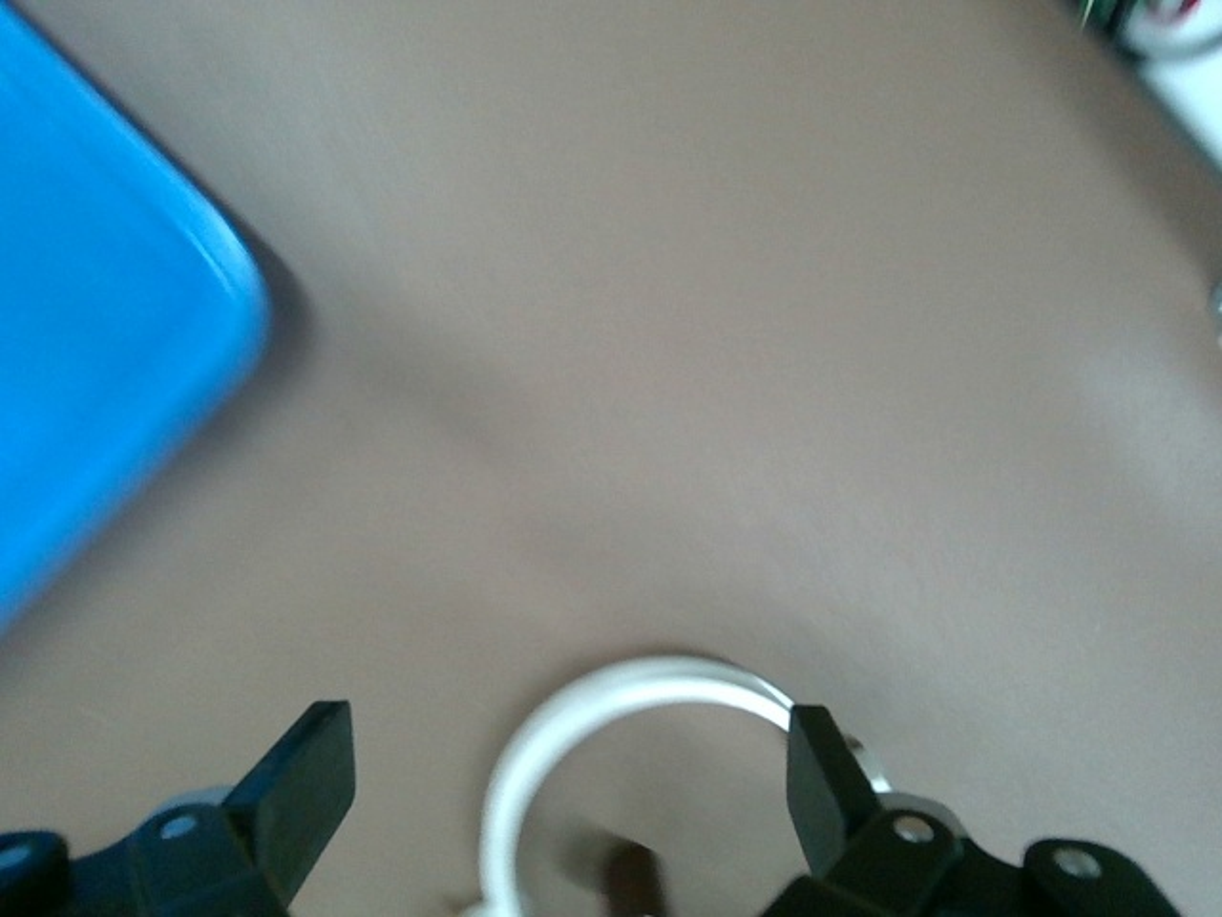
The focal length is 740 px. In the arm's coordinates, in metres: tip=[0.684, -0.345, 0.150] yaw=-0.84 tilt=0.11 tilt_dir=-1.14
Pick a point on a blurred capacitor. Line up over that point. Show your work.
Blurred capacitor: at (631, 877)
Where the gripper would land: (554, 571)
Offset right in the image ~ 0.030 m
Offset up in the image ~ -0.142 m
Image right, in the arm's axes = (cos(yaw), sin(yaw)) = (cos(-0.84), sin(-0.84)) = (0.667, -0.745)
Image up, in the arm's axes = (-sin(yaw), cos(yaw)) = (0.745, 0.667)
Move = offset right * image right + offset up * image up = 0.030 * (0.667, -0.745) + (-0.142) * (0.745, 0.667) = (-0.086, -0.117) m
Goal = tip + move = (0.684, -0.345) + (-0.086, -0.117) = (0.598, -0.462) m
Distance to move = sqrt((-0.086)**2 + (-0.117)**2) = 0.145 m
Lined up to begin with (within 0.02 m)? 0.145 >= 0.02, so no
